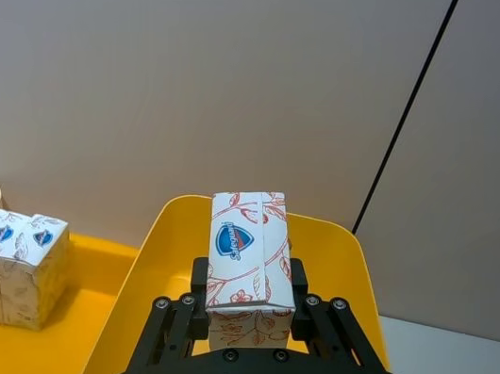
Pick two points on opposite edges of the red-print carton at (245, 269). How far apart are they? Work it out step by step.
Real size ≈ 3.3 cm
Edges: (208, 271), (289, 268)
Size in pixels = sqrt((289 - 208)^2 + (271 - 268)^2) = 81 px
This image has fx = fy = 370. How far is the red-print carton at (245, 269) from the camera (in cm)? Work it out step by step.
Depth = focal length * real size / size in pixels = 370 * 3.3 / 81 = 15.1 cm
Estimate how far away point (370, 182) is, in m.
0.353
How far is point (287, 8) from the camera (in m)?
0.280
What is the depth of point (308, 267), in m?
0.417
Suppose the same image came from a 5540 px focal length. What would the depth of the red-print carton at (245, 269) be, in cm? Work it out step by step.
Depth = focal length * real size / size in pixels = 5540 * 3.3 / 81 = 225.7 cm
